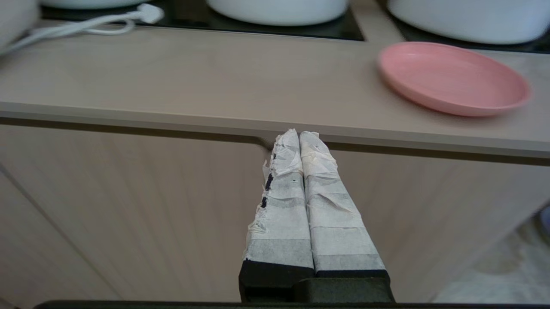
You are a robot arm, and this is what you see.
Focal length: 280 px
Compare the point at column 179, row 48 with the point at column 25, row 288: which one is closer to the camera? Use a full sentence.
Answer: Out of the point at column 179, row 48 and the point at column 25, row 288, closest to the camera is the point at column 179, row 48.
Taking depth into account, what's the distance between the point at column 246, row 140 and the point at column 533, row 47? Use a full sentence.
Answer: Between the point at column 246, row 140 and the point at column 533, row 47, the distance is 607 millimetres.
Please compute the straight-line distance between the point at column 80, row 35 and the point at column 101, row 164. Use a full sentence.
Answer: Between the point at column 80, row 35 and the point at column 101, row 164, the distance is 253 millimetres.
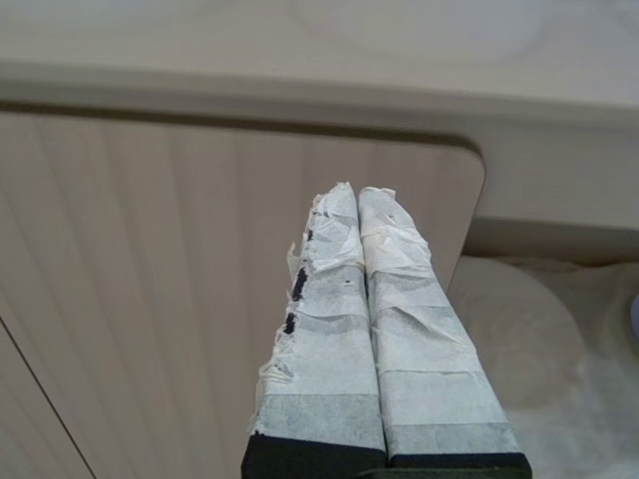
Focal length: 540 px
Compare the point at column 564, row 329 with the point at column 127, row 133: which one is closer to the camera? Use a full sentence.
Answer: Out of the point at column 564, row 329 and the point at column 127, row 133, closest to the camera is the point at column 127, row 133.
Taking depth into account, what's the distance between the point at column 364, row 43 and the point at column 127, row 133? Use a full sentence.
Answer: Between the point at column 364, row 43 and the point at column 127, row 133, the distance is 166 millimetres.
Please compute the straight-line distance between the point at column 568, row 44 and the point at column 564, row 329. Use a full sentence.
Answer: Between the point at column 568, row 44 and the point at column 564, row 329, the distance is 463 millimetres.
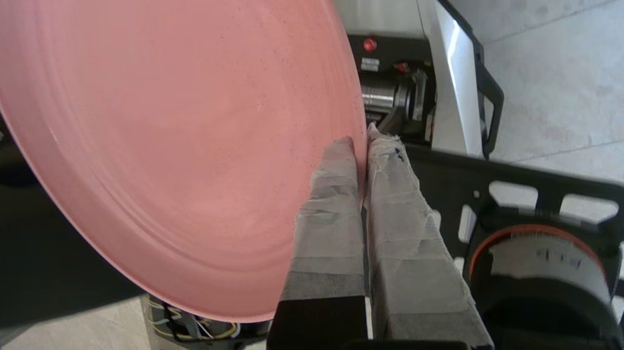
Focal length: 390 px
Compare the point at column 582, row 48 with the point at column 555, row 215: which one is closer to the camera? Use a full sentence.
Answer: Out of the point at column 582, row 48 and the point at column 555, row 215, closest to the camera is the point at column 555, row 215.
Taking depth into account, what's the distance between the point at column 378, row 77 and the point at column 149, row 139? Use a full sentence.
Answer: Between the point at column 378, row 77 and the point at column 149, row 139, the distance is 681 millimetres.
Please compute the straight-line distance between the point at column 582, row 48 and the point at column 543, row 122. Use a full sentence.
Answer: Between the point at column 582, row 48 and the point at column 543, row 122, the distance is 194 millimetres.
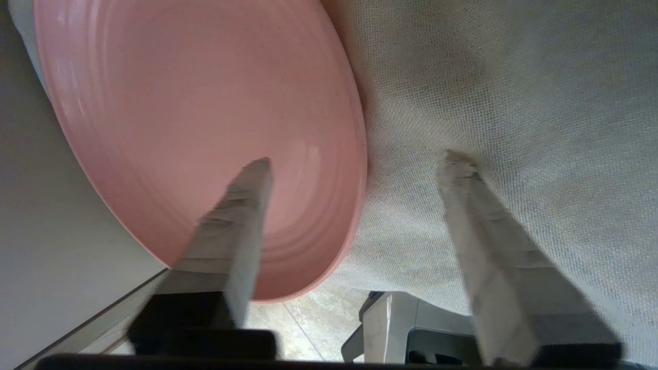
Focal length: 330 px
Compare the point at column 86, row 328 with the point at column 319, row 136: which one is closer to the camera? Use a full sentence.
Answer: Out of the point at column 86, row 328 and the point at column 319, row 136, closest to the camera is the point at column 319, row 136.
Taking depth into account, what's the distance between the point at column 396, row 39 and the point at column 319, row 136? Use a full sentence.
Answer: Between the point at column 396, row 39 and the point at column 319, row 136, the distance is 49 millimetres.
Please compute the straight-line distance between the point at column 175, row 129 and the point at column 86, row 328. Use a full sentence.
Answer: Between the point at column 175, row 129 and the point at column 86, row 328, the distance is 177 millimetres.
